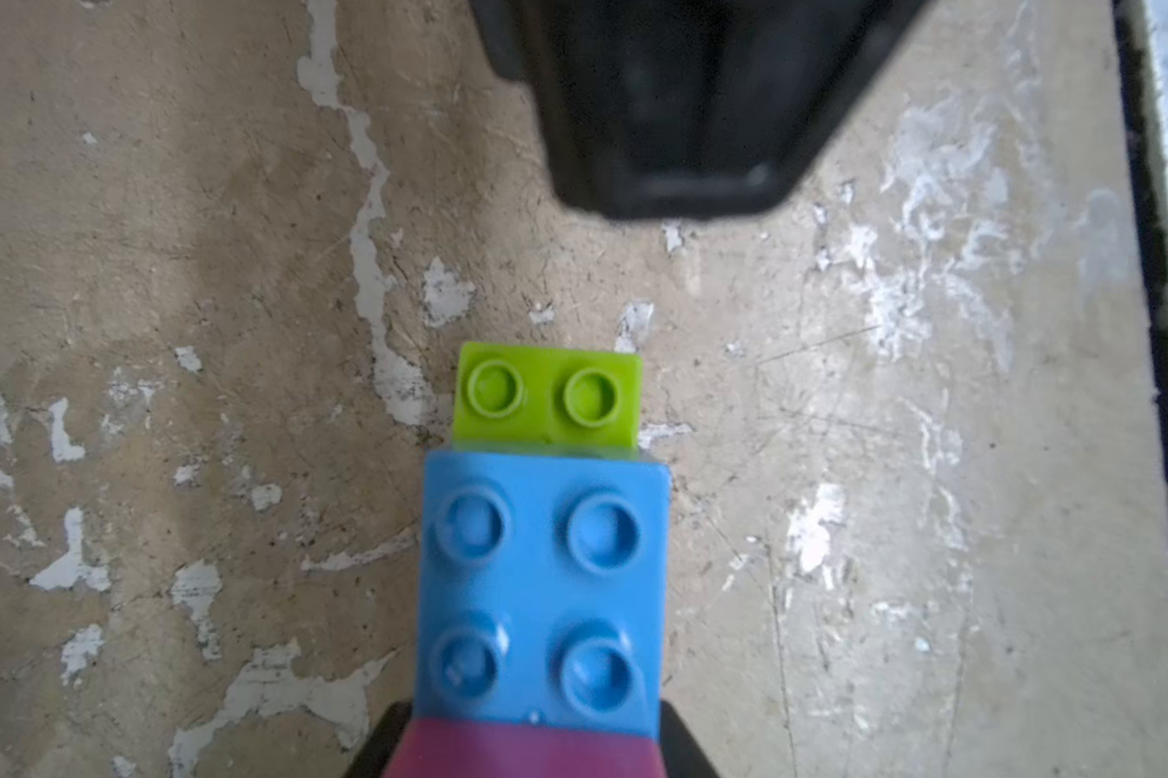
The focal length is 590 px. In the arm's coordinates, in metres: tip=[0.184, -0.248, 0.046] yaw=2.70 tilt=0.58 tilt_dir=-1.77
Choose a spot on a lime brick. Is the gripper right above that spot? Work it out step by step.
Lime brick: at (537, 396)
Going straight down, the gripper lands at: (561, 657)
Error right in the picture ~ 0.001 m
Error up in the picture ~ 0.052 m
Picture right, in the arm's axes = (cos(yaw), sin(yaw)) = (cos(2.70), sin(2.70)) = (-0.904, 0.427)
Picture up, in the arm's axes = (-sin(yaw), cos(yaw)) = (-0.427, -0.904)
Move = error right * picture right + error up * picture up = 0.001 * (-0.904, 0.427) + 0.052 * (-0.427, -0.904) = (-0.023, -0.047) m
Goal = tip + move = (0.184, -0.248) + (-0.023, -0.047) = (0.161, -0.295) m
Distance to move = sqrt((-0.023)**2 + (-0.047)**2) = 0.052 m
Lined up (within 0.02 m)? 0.052 >= 0.02, so no
